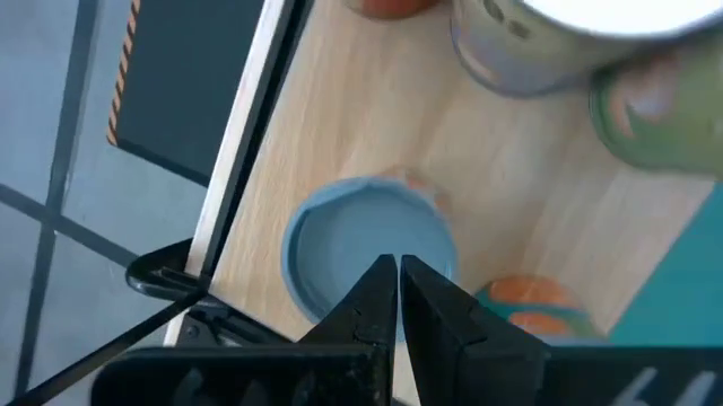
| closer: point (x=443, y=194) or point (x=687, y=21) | point (x=687, y=21) |
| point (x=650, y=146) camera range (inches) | 5.2 |
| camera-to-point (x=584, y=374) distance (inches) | 1.4 |
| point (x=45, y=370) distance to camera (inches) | 59.8 |
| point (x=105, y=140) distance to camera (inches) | 49.0 |
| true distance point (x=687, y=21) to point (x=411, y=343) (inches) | 3.5 |
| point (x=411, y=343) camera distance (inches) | 3.5 |
